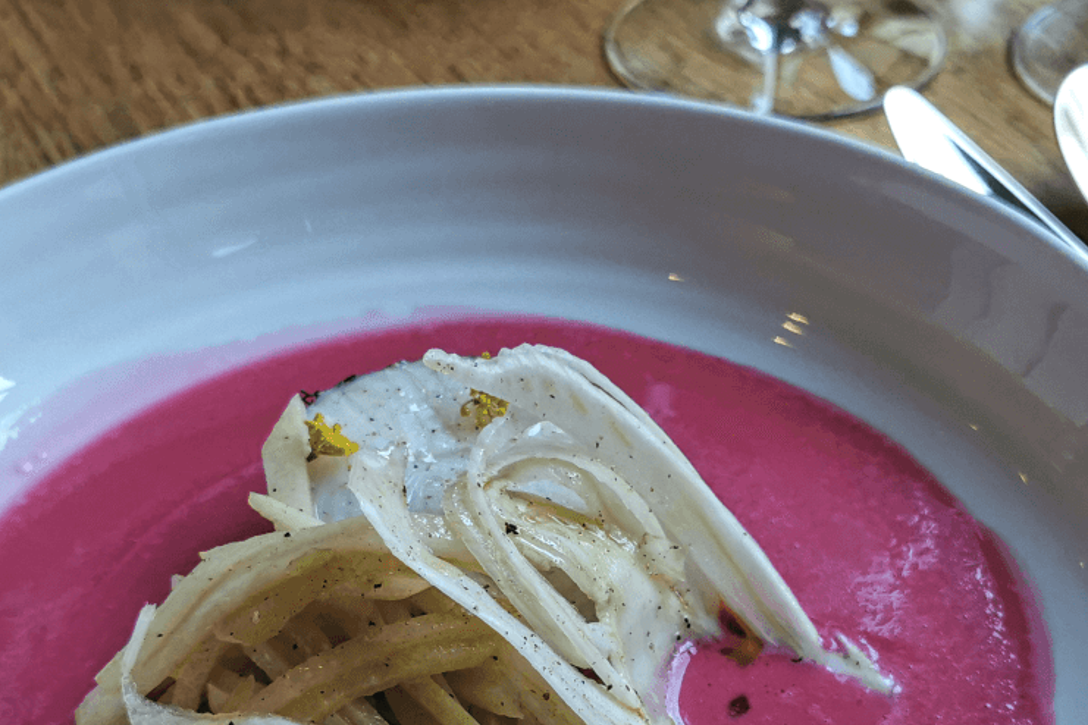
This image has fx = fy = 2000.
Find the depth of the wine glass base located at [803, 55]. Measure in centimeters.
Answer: 43 cm
